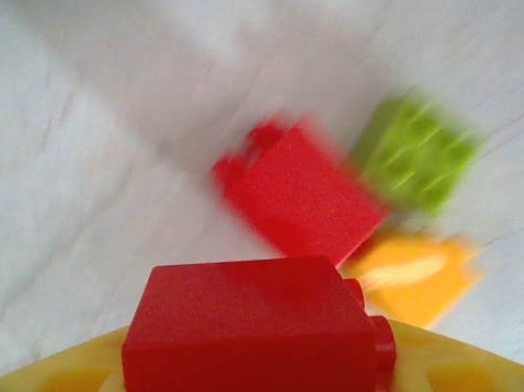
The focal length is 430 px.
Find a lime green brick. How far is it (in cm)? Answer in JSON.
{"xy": [414, 153], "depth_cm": 13.7}
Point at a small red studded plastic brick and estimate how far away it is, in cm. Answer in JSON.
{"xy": [255, 356], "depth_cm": 5.7}
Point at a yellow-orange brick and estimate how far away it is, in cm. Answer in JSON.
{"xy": [414, 281], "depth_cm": 12.9}
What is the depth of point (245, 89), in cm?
14.5
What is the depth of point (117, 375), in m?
0.07
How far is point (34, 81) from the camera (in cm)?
13.2
